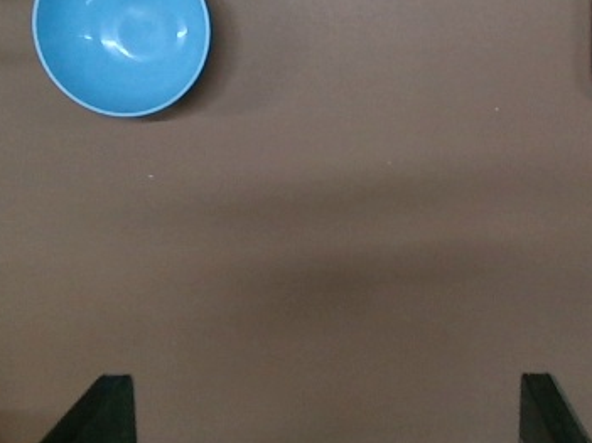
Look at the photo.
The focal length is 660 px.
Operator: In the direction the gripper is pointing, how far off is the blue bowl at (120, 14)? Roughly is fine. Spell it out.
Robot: Thirty-eight centimetres
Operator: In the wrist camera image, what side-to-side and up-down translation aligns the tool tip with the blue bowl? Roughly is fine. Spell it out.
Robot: Nineteen centimetres left / thirteen centimetres up
